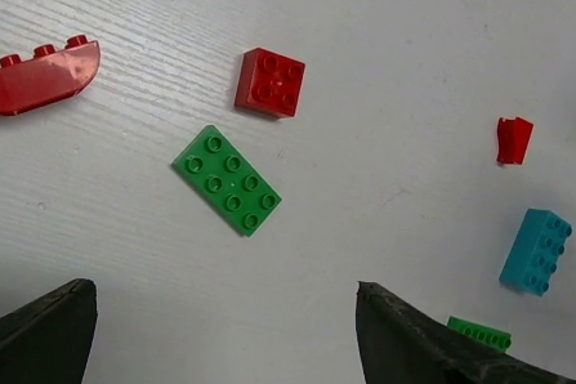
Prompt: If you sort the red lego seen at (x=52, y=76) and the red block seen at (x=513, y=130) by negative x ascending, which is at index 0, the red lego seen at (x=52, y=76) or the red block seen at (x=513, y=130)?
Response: the red block

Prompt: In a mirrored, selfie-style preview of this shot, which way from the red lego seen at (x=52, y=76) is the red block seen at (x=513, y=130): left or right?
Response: left

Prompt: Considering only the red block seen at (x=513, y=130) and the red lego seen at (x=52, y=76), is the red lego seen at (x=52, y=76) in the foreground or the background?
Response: the foreground

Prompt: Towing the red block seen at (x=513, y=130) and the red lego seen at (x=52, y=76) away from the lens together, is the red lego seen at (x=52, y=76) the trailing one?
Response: yes

